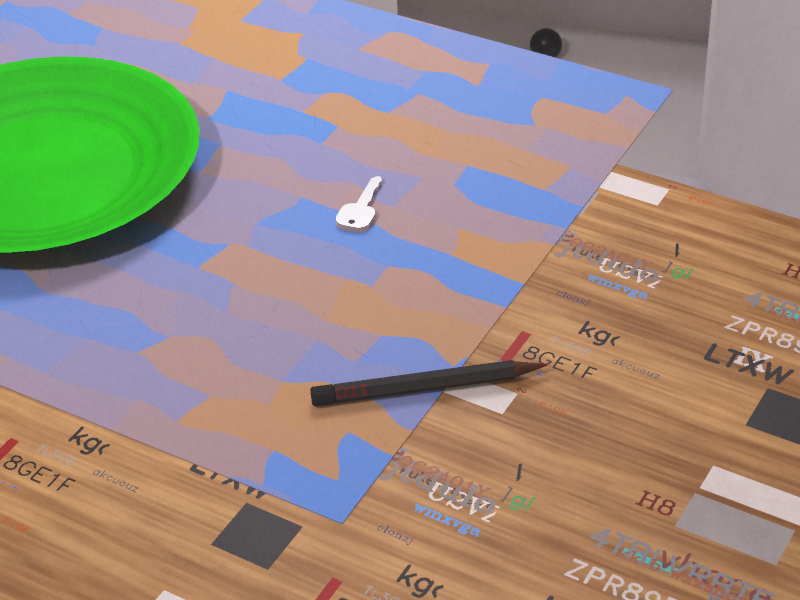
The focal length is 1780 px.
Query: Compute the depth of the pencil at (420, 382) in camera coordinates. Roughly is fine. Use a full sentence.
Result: The pencil at (420, 382) lies at roughly 90 cm from the camera.
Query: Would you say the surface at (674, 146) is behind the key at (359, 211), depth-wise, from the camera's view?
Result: Yep
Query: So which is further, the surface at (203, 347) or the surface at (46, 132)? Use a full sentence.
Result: As for the surface at (203, 347) and the surface at (46, 132), the farther away is the surface at (46, 132).
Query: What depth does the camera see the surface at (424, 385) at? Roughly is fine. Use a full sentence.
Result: The z-distance from the camera to the surface at (424, 385) is 90 cm.
